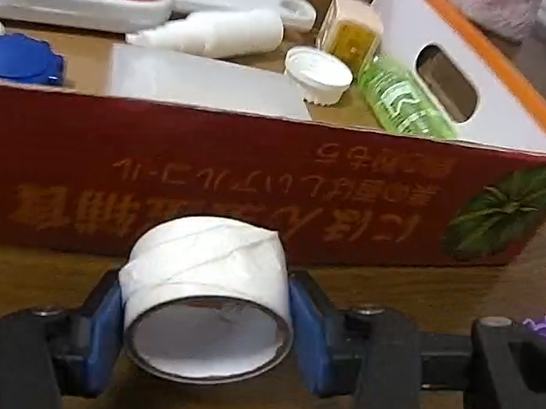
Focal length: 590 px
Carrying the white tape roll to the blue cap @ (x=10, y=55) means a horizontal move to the left in the frame.
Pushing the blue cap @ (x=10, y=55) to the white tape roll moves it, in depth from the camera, closer
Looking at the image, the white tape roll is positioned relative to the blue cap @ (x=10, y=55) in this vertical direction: down.
